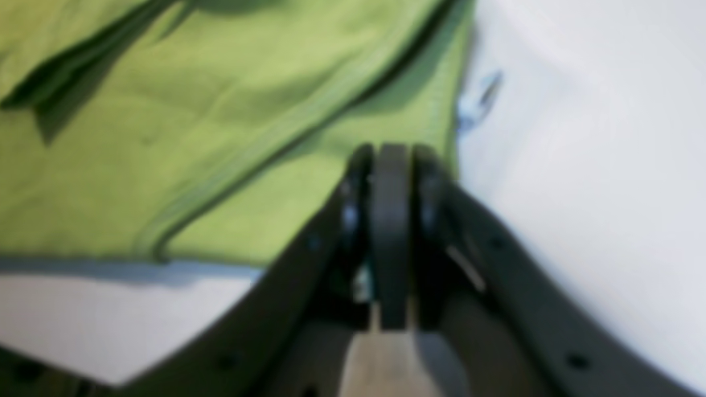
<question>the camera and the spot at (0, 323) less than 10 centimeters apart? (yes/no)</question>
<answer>no</answer>
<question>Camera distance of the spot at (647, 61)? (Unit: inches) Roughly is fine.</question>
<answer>~4 inches</answer>
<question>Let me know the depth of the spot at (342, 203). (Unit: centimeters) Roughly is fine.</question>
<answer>~9 centimeters</answer>
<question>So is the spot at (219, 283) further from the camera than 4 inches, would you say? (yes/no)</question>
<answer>yes</answer>
